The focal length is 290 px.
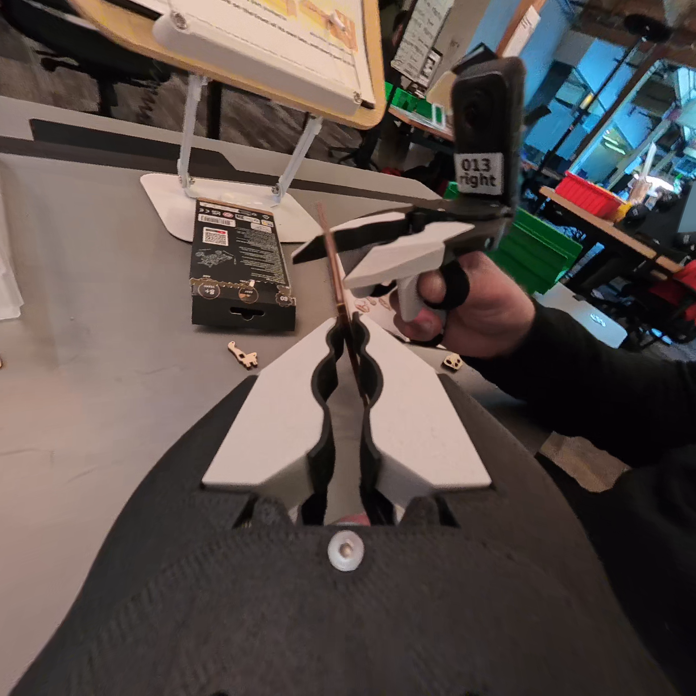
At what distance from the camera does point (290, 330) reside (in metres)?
0.295

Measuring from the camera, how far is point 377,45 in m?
0.389

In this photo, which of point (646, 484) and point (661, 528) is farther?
point (646, 484)

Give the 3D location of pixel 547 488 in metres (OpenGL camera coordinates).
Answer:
(0.043, -0.030, -0.062)

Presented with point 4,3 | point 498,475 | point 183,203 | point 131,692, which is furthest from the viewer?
point 4,3

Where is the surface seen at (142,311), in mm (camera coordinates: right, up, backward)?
(-178, 32, -253)

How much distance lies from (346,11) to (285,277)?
340mm

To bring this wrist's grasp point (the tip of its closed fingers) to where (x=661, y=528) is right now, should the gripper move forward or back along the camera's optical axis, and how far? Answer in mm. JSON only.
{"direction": "forward", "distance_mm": 23}

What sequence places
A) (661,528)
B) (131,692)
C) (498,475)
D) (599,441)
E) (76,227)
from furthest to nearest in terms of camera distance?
(599,441)
(76,227)
(661,528)
(498,475)
(131,692)

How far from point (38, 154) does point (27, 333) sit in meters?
0.298

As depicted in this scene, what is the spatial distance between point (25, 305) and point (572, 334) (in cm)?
46.1

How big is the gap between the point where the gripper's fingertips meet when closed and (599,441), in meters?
0.357

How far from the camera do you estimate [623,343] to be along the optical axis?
2379 millimetres

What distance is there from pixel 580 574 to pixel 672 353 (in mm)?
4483

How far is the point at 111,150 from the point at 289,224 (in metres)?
0.263

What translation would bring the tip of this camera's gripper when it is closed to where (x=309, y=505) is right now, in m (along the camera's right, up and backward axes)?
(-0.026, -0.121, -0.044)

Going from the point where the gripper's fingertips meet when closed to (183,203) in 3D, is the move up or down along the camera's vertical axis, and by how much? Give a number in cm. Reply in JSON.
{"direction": "up", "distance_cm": 17.4}

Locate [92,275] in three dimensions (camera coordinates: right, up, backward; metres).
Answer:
(-0.227, 0.064, -0.259)

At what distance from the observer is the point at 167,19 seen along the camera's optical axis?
0.751 feet

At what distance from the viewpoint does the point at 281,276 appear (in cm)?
31.2

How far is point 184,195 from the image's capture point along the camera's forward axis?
1.293 ft

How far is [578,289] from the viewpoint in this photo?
267.1 centimetres

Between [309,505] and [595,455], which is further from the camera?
[595,455]

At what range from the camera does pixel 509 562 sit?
4.8cm

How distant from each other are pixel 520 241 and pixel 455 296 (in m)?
0.472

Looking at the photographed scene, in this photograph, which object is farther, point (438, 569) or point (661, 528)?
point (661, 528)

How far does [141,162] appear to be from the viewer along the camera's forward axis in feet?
1.386
